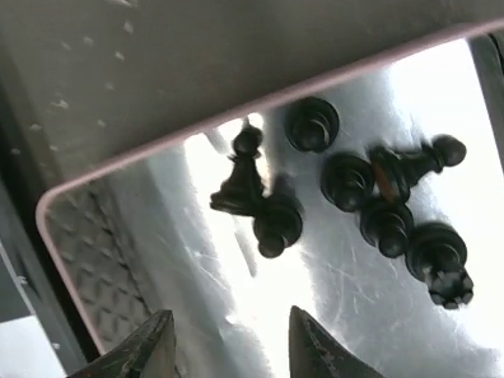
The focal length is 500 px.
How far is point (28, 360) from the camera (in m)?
0.238
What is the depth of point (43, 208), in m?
0.177
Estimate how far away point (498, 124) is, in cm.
18.5
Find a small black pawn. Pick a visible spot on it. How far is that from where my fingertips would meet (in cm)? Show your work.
Where the fingertips would meet: at (231, 318), depth ~ 14.9 cm
Small black pawn: at (399, 169), depth ~ 18.1 cm
Forward = object depth - fingertip depth = 18.1 - 14.9 = 3.2 cm
Right of the fingertips ~ 6.0 cm
Down from the fingertips ~ -5.0 cm
Total distance = sqrt(forward**2 + right**2 + down**2) = sqrt(3.2**2 + 6.0**2 + (-5.0)**2) = 8.4 cm
